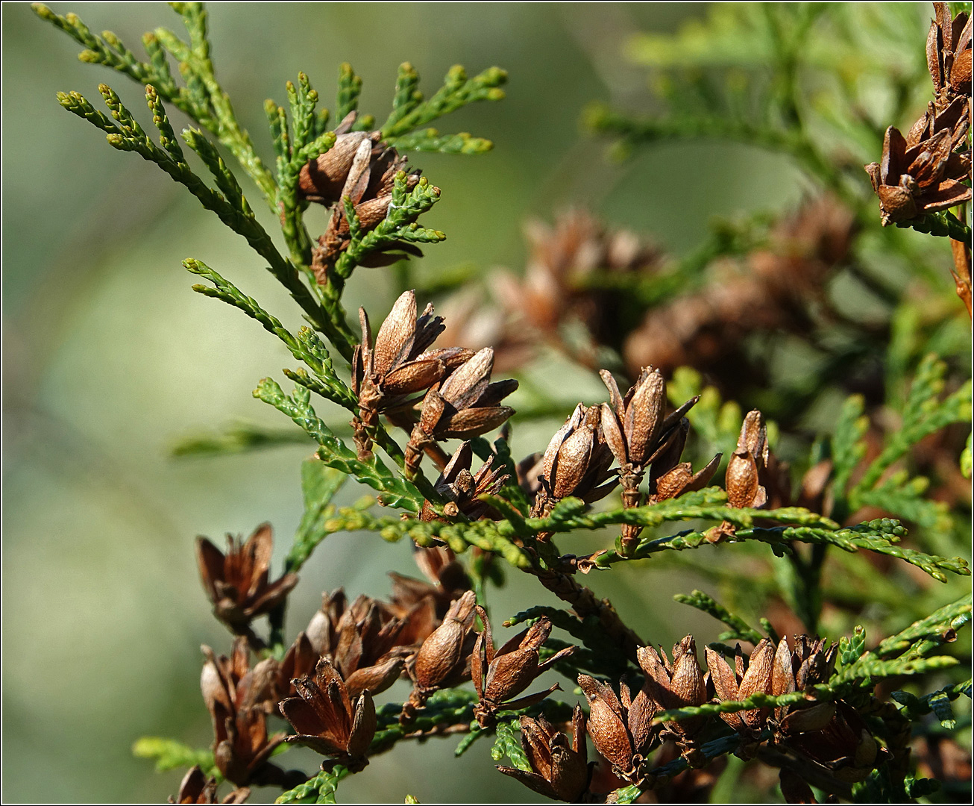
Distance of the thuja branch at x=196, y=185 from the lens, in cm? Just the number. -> 13.4
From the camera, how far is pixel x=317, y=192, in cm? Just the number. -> 14.7
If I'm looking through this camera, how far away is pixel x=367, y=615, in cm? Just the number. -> 14.6
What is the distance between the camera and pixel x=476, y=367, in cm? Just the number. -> 13.3
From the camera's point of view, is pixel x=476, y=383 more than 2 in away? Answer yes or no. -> Yes
